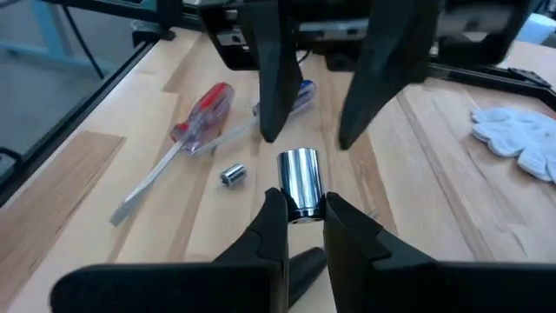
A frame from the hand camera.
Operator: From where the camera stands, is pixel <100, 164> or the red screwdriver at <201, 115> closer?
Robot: Pixel <100, 164>.
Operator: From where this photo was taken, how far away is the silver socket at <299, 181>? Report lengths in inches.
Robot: Around 4.1 in.
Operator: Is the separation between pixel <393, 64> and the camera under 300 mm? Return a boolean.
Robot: True
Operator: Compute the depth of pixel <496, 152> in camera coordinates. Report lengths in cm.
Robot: Around 37.5 cm.
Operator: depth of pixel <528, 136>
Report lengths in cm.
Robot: Around 40.9 cm.
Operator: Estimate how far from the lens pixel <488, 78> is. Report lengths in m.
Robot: Around 0.545 m.
